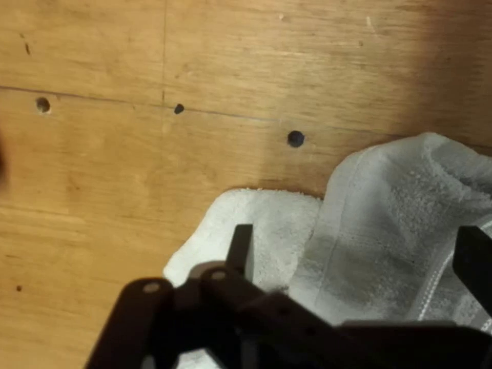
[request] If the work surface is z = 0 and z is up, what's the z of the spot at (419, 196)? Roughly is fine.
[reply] Its height is 2 cm.
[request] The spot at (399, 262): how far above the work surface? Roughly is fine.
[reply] Its height is 3 cm.
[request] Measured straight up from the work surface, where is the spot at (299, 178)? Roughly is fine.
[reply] Its height is 0 cm.
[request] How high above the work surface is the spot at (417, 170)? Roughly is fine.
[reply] It's 2 cm up.
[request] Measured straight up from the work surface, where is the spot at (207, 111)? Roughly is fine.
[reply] It's 0 cm up.
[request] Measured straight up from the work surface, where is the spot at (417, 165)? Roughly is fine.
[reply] It's 2 cm up.
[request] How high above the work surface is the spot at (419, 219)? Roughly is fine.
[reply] It's 2 cm up.
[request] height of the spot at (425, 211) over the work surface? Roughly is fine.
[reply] It's 2 cm up.
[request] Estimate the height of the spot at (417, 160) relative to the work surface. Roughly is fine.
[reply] Its height is 2 cm.
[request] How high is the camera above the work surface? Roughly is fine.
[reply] It's 21 cm up.
